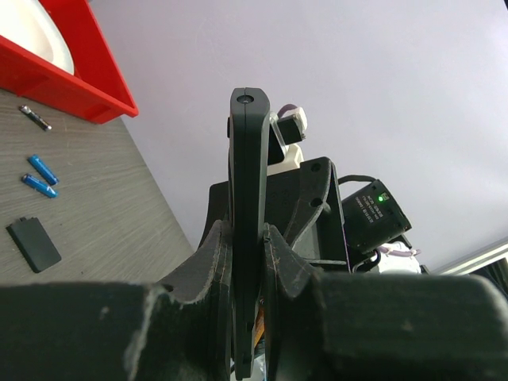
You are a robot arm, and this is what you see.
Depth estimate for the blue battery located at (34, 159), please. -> About 38.1cm
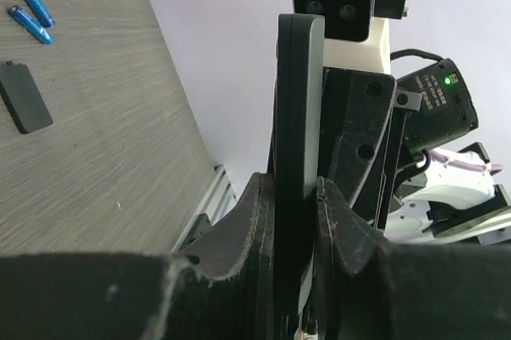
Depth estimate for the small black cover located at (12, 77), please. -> About 32.2cm
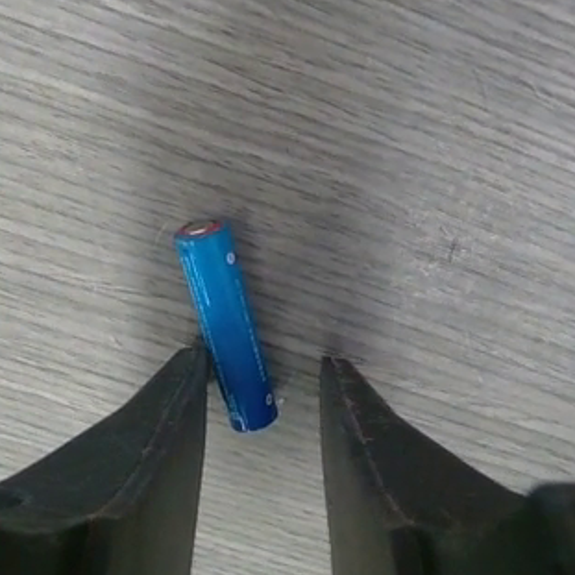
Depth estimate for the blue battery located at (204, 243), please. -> About 13.1cm
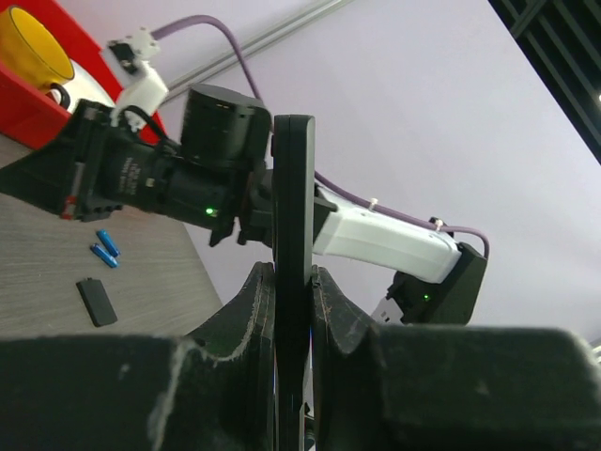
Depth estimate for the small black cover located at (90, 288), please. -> About 42.5cm
